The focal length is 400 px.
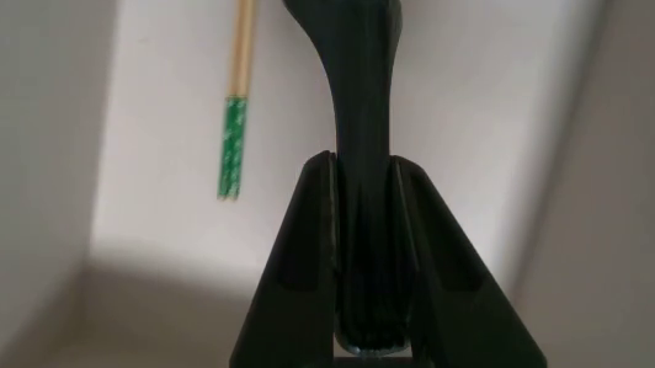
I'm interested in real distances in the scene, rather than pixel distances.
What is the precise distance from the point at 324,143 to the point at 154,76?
0.127m

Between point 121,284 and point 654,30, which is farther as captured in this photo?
point 121,284

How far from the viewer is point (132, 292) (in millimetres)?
313

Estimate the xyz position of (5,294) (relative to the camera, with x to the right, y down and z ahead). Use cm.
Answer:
(-18.6, 6.4, 23.4)

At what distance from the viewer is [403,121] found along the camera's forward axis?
0.287 meters

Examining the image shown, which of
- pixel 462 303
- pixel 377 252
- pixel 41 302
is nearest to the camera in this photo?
pixel 462 303

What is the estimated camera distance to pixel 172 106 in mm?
285

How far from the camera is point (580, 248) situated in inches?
9.52

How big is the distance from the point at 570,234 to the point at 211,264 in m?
0.250

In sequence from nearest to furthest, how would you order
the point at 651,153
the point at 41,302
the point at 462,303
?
1. the point at 462,303
2. the point at 651,153
3. the point at 41,302

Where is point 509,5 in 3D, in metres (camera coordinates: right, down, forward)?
(0.127, -0.125, 0.277)

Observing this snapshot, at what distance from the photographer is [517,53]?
0.281 meters

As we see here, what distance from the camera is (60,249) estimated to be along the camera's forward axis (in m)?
0.275

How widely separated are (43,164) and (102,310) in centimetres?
13.5

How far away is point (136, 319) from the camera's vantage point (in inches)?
12.47

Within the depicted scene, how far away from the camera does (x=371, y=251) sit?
0.364 feet

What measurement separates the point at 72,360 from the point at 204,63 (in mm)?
231

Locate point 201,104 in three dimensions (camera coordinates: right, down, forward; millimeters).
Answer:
(-89, -57, 286)

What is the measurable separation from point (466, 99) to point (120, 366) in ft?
1.033

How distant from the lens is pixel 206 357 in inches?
12.49

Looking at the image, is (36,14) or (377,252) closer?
(377,252)

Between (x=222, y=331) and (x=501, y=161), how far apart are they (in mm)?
248

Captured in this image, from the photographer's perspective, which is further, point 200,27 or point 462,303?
point 200,27
